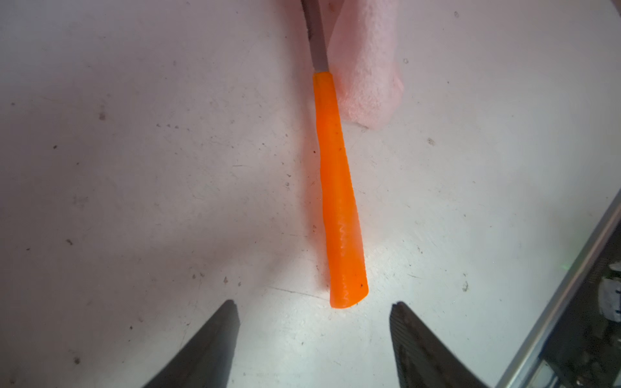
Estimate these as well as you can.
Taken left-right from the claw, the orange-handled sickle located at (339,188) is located 1.8 cm right.
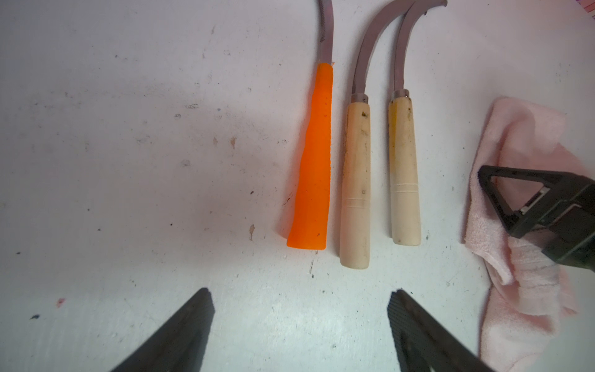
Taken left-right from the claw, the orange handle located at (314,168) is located 1.2 cm right.
